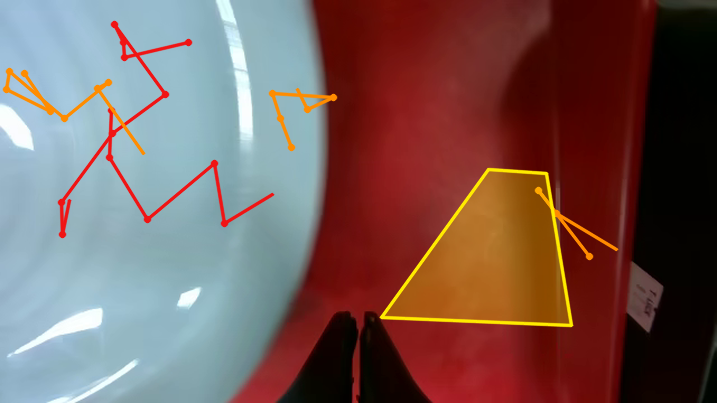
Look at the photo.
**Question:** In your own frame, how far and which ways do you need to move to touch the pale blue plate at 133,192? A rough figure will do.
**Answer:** My fingers reach the pale blue plate at 133,192 once I move 0.06 m to the left, 0.03 m up and 0.01 m forward.

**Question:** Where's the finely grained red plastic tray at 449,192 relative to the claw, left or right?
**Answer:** Compared with the jaws, the finely grained red plastic tray at 449,192 is off to the right.

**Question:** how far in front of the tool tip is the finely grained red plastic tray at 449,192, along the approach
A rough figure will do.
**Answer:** For the fingertips to be even with the finely grained red plastic tray at 449,192, the arm must advance 0.03 m.

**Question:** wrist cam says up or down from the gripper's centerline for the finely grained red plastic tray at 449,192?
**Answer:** From the wrist cam's viewpoint, getting the tool on the finely grained red plastic tray at 449,192 means going up.

